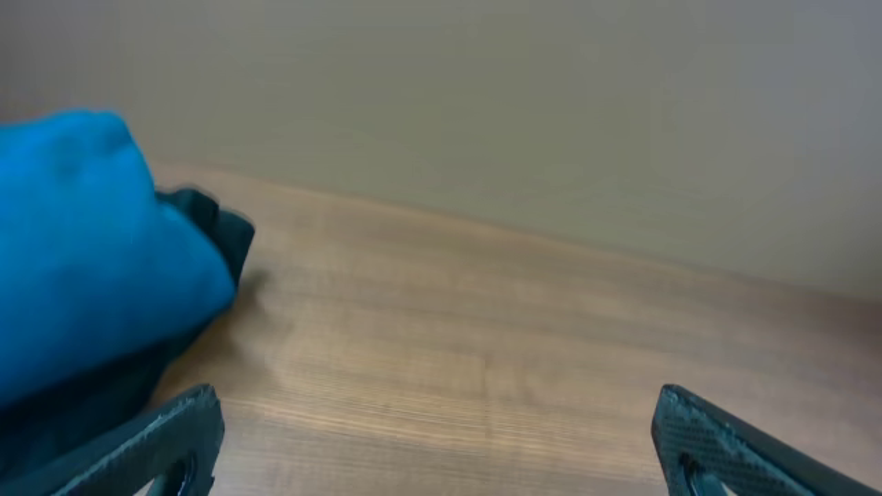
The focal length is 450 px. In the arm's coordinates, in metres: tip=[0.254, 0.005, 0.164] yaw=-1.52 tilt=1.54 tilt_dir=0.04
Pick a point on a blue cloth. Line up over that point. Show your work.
Blue cloth: at (115, 274)
Spot straight below the gripper: below the image
Error right in the image ≈ -0.152 m
Error up in the image ≈ 0.125 m
Image right, in the arm's axes = (cos(yaw), sin(yaw)) = (cos(-1.52), sin(-1.52)) = (0.051, -0.999)
Image up, in the arm's axes = (-sin(yaw), cos(yaw)) = (0.999, 0.051)
Move = error right · image right + error up · image up = -0.152 · (0.051, -0.999) + 0.125 · (0.999, 0.051) = (0.117, 0.158) m
New position = tip + move = (0.254, 0.005) + (0.117, 0.158) = (0.371, 0.163) m
Length of the move = √(0.117² + 0.158²) = 0.197 m
Lined up before moving (within 0.02 m)? 0.197 ≥ 0.02, so no
